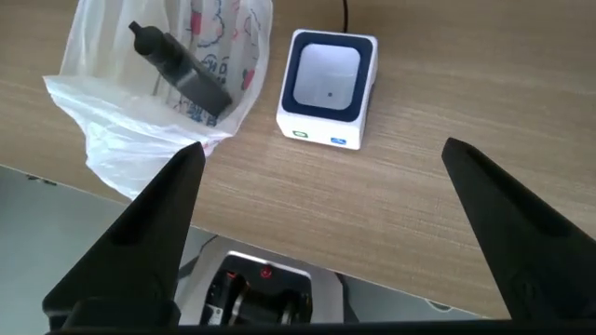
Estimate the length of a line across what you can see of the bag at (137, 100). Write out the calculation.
Real size: about 22.5 cm
Edge pixels: (53, 100), (255, 100)
Size in pixels = 255 - 53 = 202 px
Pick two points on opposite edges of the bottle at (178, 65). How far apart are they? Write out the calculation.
Real size: about 3.7 cm
Edge pixels: (166, 79), (190, 53)
Size in pixels = sqrt((190 - 166)^2 + (79 - 53)^2) = 35 px
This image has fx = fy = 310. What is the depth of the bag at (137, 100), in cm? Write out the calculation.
Depth = focal length * real size / size in pixels = 310 * 22.5 / 202 = 34.5 cm
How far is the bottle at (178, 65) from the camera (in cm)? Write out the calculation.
Depth = focal length * real size / size in pixels = 310 * 3.7 / 35 = 32.8 cm
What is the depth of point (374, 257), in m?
0.34
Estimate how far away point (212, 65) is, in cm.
42.3
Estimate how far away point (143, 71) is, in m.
0.42
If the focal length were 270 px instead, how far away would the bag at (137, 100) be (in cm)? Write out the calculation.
Depth = focal length * real size / size in pixels = 270 * 22.5 / 202 = 30.1 cm
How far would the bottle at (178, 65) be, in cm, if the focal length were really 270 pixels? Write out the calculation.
Depth = focal length * real size / size in pixels = 270 * 3.7 / 35 = 28.5 cm
